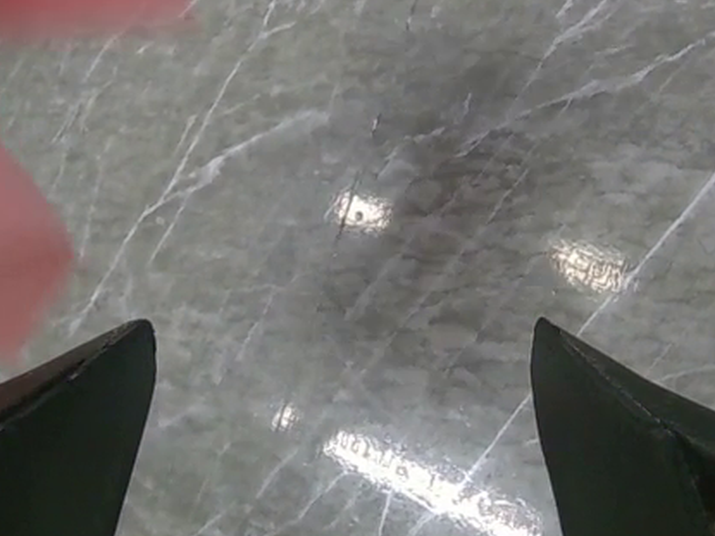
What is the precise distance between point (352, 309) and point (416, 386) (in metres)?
0.058

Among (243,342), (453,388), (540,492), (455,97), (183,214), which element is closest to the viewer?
(540,492)

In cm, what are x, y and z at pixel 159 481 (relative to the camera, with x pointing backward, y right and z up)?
(-43.2, -12.6, -13.5)

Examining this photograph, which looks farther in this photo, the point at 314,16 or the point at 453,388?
the point at 314,16

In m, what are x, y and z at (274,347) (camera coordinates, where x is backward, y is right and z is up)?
(-0.406, -0.049, -0.047)

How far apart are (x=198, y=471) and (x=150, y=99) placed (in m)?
0.268

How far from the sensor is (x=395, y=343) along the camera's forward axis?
36.8 centimetres

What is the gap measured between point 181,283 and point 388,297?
0.504 ft

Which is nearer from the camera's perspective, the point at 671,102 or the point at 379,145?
the point at 671,102

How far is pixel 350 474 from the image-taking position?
0.368 meters

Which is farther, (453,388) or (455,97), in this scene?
(455,97)

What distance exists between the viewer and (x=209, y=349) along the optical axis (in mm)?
430

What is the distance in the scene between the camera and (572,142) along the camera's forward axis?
0.340 metres

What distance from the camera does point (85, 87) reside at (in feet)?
1.766

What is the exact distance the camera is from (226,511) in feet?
1.324

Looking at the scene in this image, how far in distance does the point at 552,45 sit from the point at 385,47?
10.1 centimetres

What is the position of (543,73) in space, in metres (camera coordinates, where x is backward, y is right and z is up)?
(-0.353, 0.098, 0.103)

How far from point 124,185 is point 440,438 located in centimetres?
29.8

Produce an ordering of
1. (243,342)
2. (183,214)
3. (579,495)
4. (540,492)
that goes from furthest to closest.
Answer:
(183,214) > (243,342) > (540,492) > (579,495)

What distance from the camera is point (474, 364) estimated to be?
345 mm

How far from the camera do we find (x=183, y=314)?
44.5cm

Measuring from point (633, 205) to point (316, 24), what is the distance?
0.233 m

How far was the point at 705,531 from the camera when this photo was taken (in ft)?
0.241
